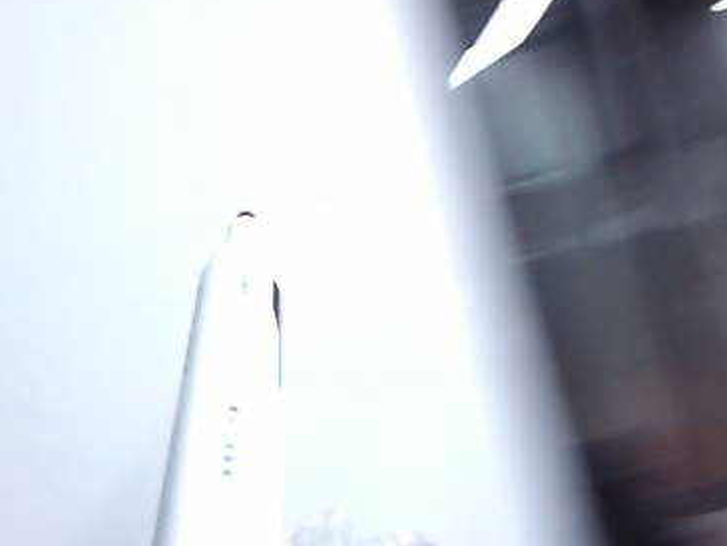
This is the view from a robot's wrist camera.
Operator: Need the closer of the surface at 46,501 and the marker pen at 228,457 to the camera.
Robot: the marker pen at 228,457
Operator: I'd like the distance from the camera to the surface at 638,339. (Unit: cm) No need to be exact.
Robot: roughly 284 cm
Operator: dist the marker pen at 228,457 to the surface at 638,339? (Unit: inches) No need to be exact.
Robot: roughly 113 in
